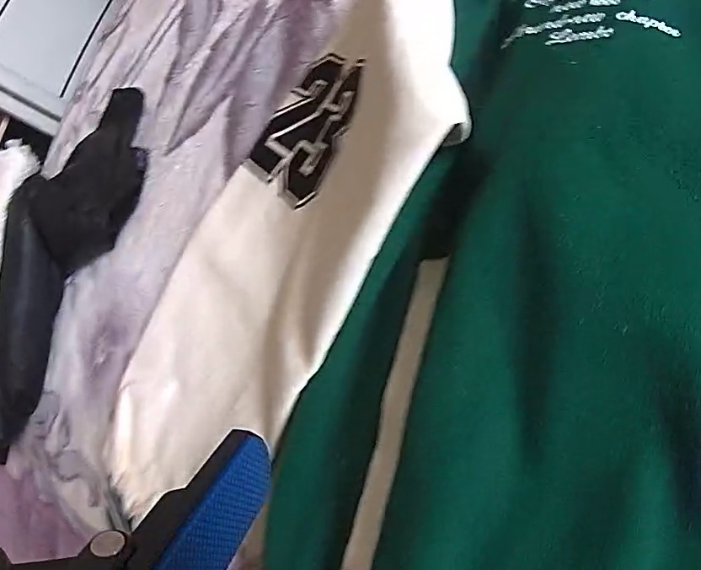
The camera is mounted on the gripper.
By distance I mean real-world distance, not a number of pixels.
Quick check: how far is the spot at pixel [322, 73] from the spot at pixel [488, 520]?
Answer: ~31 cm.
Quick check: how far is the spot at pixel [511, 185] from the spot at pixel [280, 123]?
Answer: ~21 cm.
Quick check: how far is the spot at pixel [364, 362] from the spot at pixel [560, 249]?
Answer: ~11 cm.
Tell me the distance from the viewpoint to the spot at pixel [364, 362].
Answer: ~26 cm.
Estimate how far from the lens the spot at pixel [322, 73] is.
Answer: ~36 cm.
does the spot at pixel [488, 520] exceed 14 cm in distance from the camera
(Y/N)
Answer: Y.
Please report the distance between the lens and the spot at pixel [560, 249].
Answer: ~20 cm.
